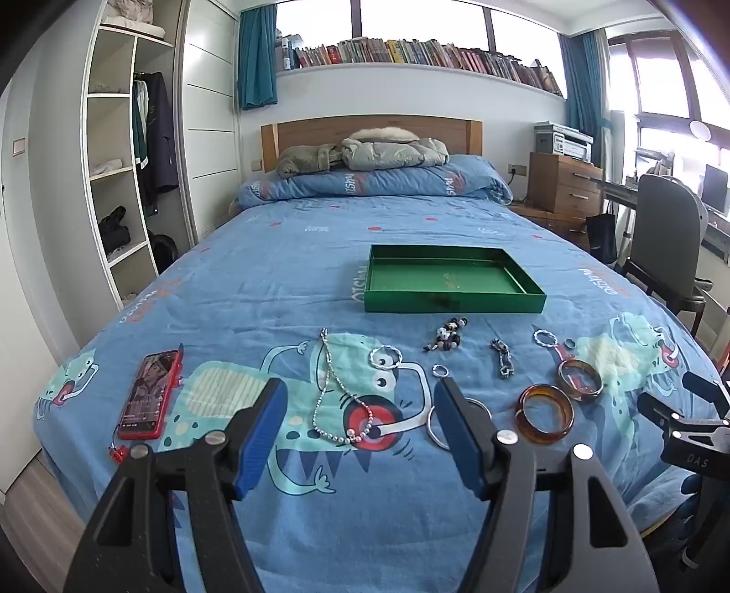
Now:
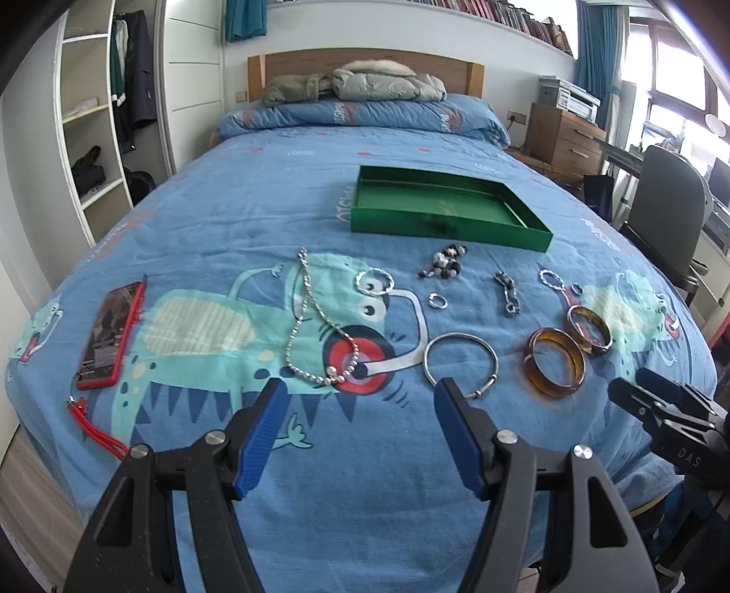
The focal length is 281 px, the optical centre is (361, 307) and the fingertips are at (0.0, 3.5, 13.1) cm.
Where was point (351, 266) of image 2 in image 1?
[366, 344]
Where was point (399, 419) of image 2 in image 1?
[407, 469]
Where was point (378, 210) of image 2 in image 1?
[389, 292]
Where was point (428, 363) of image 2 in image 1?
[431, 423]
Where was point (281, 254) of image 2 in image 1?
[305, 334]
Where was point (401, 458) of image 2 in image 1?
[408, 501]
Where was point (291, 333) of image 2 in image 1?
[316, 402]
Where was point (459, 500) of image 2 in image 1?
[459, 534]
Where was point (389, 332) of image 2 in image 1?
[399, 400]
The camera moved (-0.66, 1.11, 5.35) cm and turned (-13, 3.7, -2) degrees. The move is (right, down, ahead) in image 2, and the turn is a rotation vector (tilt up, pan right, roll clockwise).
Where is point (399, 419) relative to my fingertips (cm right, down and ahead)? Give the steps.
In image 1: (407, 469)
Lens distortion: too large to triangulate
Depth by eye ≈ 19.5 cm
Right of the camera ≈ 2.9 cm
Down from the camera ≈ 8.3 cm
Offset = (right, down, depth) − fingertips = (2.9, 8.3, 19.5) − (0.0, 3.5, 13.1) = (2.9, 4.8, 6.4) cm
Between the fingers? no
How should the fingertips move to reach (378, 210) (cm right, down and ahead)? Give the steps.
In image 1: (389, 292)
Lens distortion: too large to triangulate
Depth by eye ≈ 33.7 cm
Right of the camera ≈ 2.2 cm
Down from the camera ≈ -12.2 cm
Offset = (right, down, depth) − fingertips = (2.2, -12.2, 33.7) − (0.0, 3.5, 13.1) = (2.2, -15.7, 20.6) cm
Between the fingers? no
